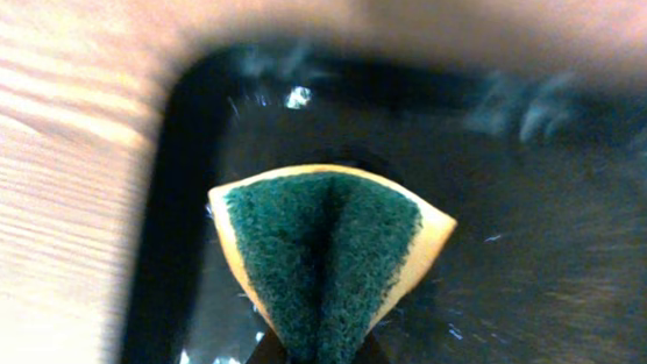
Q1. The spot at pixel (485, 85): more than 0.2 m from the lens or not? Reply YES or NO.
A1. NO

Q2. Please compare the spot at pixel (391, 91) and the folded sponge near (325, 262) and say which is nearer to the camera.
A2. It looks like the folded sponge near (325, 262) is nearer.

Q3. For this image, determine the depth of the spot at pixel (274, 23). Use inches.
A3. I'd say 6.2 in.

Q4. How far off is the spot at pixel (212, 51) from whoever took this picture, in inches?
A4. Close to 6.2 in.

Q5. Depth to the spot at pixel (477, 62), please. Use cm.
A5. Depth: 15.1 cm.

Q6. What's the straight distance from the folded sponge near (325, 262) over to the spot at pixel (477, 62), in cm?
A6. That's roughly 11.4 cm.

